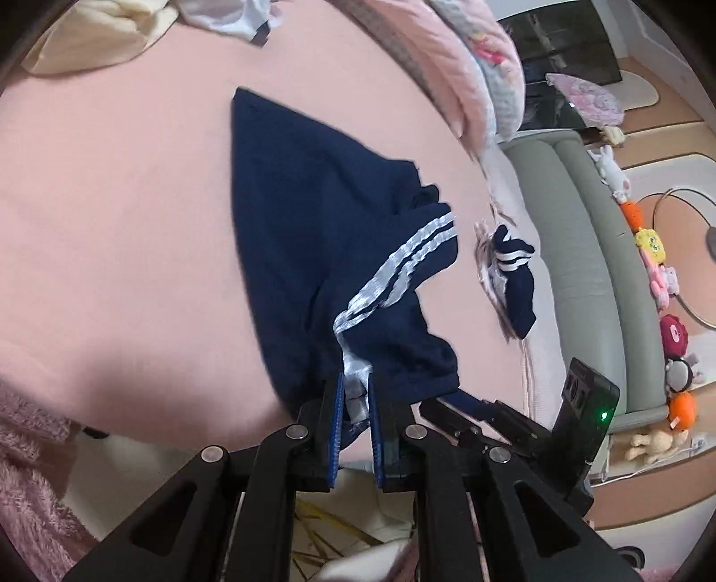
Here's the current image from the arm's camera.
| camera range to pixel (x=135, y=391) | 4 in |
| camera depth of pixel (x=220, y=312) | 5 in |
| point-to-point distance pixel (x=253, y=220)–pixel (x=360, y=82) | 14 in |
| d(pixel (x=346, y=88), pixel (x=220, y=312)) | 13 in |
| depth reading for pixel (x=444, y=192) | 17 in |
